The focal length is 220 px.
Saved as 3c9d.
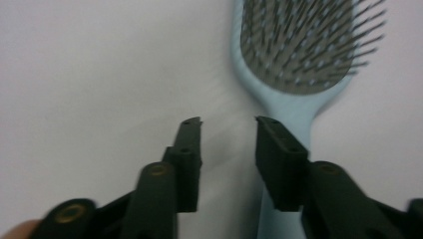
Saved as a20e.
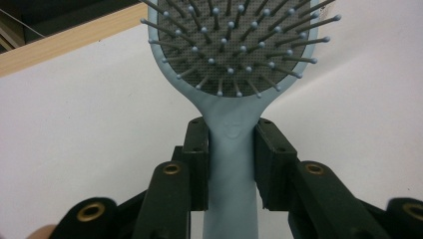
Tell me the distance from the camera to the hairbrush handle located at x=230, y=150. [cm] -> approximately 9.2 centimeters
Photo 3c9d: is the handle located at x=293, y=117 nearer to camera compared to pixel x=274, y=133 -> no
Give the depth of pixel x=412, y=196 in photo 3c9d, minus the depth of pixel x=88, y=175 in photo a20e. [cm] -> -7.9 centimeters
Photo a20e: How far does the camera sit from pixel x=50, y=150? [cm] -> approximately 21.1 centimeters
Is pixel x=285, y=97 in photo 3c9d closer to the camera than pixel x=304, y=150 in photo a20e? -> yes
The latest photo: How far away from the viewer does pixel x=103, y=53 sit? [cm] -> approximately 28.9 centimeters
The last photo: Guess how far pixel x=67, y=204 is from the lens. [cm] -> approximately 18.2 centimeters
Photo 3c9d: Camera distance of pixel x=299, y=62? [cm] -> approximately 10.4 centimeters
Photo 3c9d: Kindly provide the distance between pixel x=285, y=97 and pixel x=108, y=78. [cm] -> approximately 11.0 centimeters
